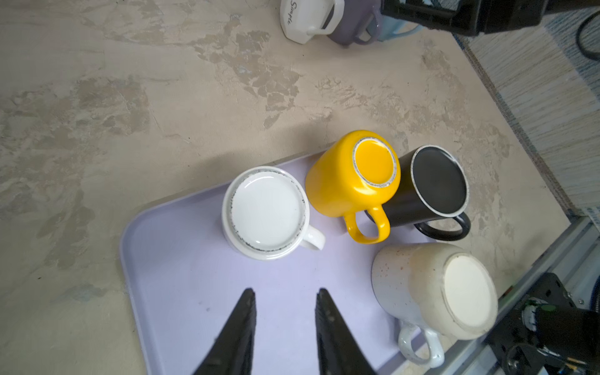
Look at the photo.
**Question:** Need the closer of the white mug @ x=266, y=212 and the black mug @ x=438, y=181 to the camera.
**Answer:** white mug

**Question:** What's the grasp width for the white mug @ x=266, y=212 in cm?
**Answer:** 8.0

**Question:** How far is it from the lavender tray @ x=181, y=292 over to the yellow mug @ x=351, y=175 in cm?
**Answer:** 21.1

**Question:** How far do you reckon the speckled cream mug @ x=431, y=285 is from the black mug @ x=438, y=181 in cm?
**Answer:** 10.3

